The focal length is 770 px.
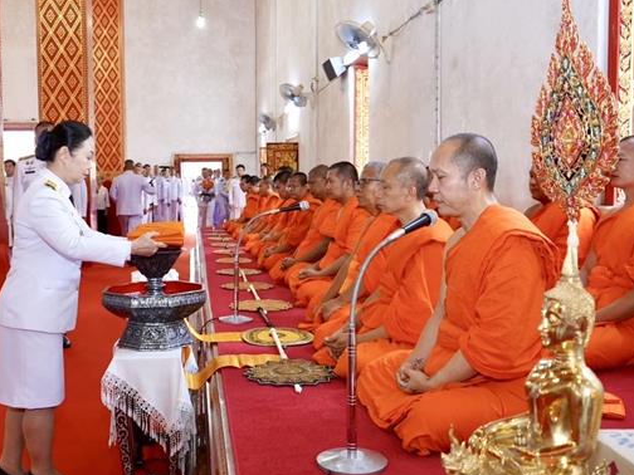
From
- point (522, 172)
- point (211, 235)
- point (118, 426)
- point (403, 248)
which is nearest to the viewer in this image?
point (118, 426)

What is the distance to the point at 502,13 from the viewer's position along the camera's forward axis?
505 centimetres

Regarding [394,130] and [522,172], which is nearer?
[522,172]

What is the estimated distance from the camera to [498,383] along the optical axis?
9.03ft

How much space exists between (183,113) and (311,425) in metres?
18.2

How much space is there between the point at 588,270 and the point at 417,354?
5.00 ft

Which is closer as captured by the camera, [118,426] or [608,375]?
[118,426]

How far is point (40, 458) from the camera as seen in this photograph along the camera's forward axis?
320 cm

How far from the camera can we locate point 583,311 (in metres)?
1.42

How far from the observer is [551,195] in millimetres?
1659

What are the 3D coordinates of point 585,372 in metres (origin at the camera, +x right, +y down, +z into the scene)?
(0.50, 0.25, 1.43)

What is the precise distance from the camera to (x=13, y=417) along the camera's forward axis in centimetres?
323

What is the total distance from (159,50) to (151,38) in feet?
1.25

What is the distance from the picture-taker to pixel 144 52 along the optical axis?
65.8 feet

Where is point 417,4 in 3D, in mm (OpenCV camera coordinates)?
(887, -2071, 6815)

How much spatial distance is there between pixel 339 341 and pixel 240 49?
18091 mm

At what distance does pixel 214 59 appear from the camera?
20.5 metres

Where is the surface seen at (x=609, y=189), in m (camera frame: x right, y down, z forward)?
(1.57, -0.26, 4.15)

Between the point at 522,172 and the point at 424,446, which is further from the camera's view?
the point at 522,172

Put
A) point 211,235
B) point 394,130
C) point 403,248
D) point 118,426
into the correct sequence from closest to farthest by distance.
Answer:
1. point 118,426
2. point 403,248
3. point 394,130
4. point 211,235

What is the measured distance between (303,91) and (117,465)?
33.1 feet

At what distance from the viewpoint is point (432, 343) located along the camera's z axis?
3009mm

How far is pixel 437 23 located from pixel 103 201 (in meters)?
9.15
